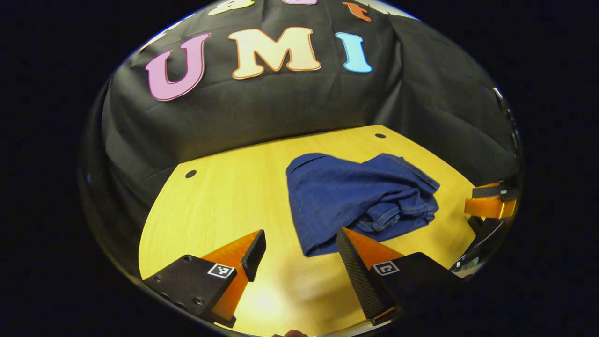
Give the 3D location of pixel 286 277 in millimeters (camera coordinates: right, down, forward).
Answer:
(-21, 199, 187)

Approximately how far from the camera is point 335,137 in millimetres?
618

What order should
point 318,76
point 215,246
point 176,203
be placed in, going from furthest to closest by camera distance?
point 318,76 > point 176,203 > point 215,246

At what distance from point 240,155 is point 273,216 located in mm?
342

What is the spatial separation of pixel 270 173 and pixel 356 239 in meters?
0.350

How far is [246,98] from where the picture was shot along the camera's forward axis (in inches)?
18.11

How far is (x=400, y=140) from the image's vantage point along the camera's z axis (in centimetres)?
57.5

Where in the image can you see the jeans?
[356,196]

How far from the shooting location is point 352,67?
0.477 meters

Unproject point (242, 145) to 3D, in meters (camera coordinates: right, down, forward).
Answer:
(-0.235, -0.120, 0.579)

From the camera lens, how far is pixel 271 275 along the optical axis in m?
0.191

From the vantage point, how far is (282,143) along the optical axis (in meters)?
0.597

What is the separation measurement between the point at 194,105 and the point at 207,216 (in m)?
0.437

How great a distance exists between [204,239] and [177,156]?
480mm

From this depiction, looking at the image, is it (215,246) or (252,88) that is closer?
(215,246)

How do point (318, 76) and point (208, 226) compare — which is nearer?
point (208, 226)

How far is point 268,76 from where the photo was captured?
1.403ft

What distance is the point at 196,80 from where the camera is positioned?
33.5cm
